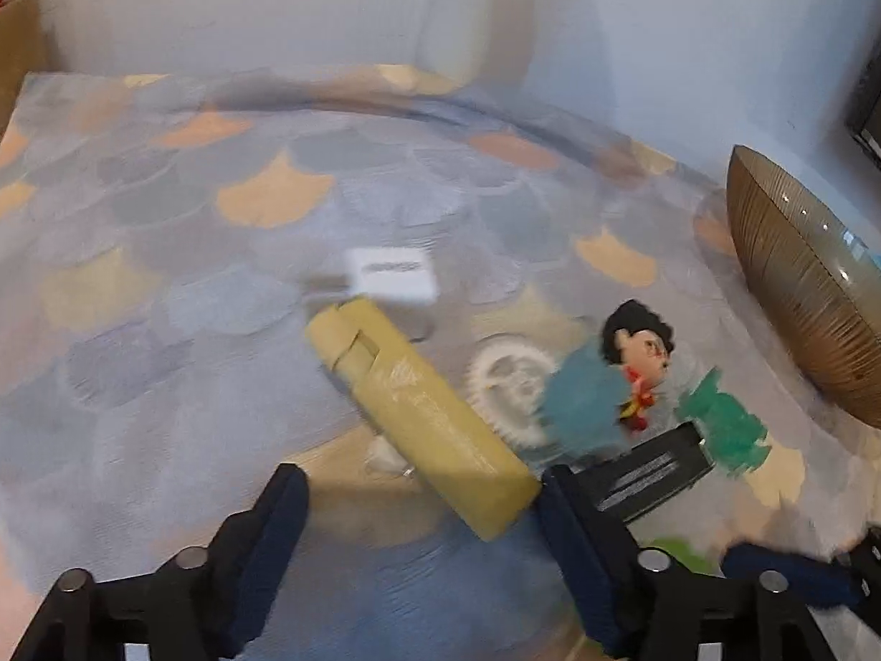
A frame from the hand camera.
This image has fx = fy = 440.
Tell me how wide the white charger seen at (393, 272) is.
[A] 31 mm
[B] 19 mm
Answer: [A]
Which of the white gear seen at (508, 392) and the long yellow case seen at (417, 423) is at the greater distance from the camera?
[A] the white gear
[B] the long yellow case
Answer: [A]
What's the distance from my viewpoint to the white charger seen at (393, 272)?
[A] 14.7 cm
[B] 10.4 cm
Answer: [A]
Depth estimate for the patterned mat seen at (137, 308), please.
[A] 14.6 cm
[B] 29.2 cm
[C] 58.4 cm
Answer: [A]
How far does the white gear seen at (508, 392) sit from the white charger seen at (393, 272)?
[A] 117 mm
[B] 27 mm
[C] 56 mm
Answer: [C]
